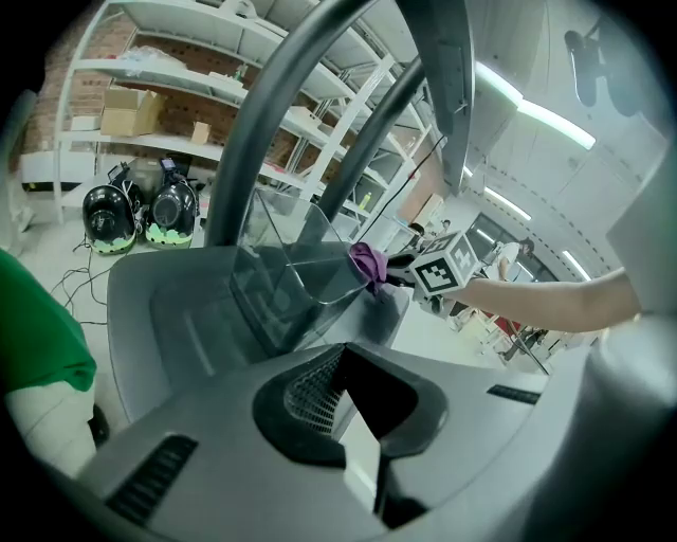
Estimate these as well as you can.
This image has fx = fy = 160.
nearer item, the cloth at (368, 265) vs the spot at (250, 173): the spot at (250, 173)
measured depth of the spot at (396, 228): 275 centimetres
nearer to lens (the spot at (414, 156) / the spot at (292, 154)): the spot at (292, 154)
